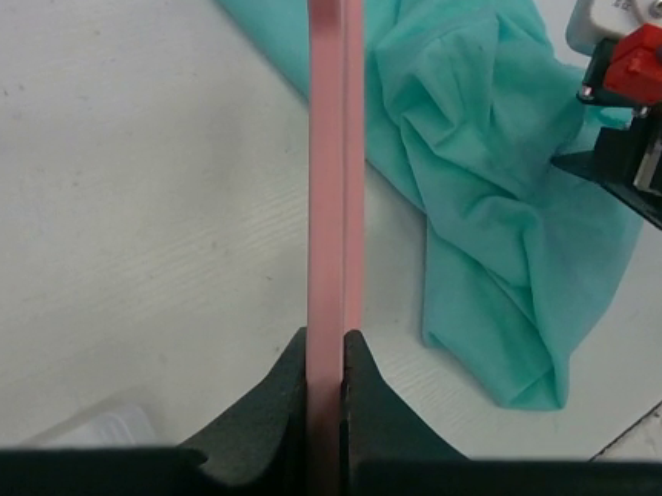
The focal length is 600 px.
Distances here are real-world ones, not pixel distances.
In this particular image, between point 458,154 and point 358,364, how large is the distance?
25.8 cm

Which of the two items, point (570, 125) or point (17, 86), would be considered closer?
point (17, 86)

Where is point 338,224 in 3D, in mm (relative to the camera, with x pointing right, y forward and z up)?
(2, 112, 4)

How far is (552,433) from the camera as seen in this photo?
1.262 feet

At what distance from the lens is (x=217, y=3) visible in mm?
377

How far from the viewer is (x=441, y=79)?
1.118 ft

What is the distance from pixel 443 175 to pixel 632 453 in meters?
0.236

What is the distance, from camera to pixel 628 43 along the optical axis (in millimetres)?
188

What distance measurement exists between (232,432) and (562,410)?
0.362 meters

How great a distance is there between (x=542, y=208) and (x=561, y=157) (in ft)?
0.104

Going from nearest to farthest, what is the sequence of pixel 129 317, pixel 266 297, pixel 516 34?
1. pixel 129 317
2. pixel 266 297
3. pixel 516 34

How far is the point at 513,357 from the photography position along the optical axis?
36.1cm

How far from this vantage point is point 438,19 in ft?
1.231

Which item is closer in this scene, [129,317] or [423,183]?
[129,317]

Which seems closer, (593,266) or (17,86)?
(17,86)

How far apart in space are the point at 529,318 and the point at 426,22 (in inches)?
7.67

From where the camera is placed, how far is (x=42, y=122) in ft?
1.070

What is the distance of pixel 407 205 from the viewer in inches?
15.32

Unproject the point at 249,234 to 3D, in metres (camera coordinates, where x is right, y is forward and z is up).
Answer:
(-0.047, 0.349, 0.008)

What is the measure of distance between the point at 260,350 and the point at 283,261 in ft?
0.175

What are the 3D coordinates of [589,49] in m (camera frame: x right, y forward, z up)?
(0.088, 0.201, 0.067)

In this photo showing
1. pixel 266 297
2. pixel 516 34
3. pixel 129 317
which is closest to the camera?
pixel 129 317

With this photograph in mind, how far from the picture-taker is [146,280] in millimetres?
324
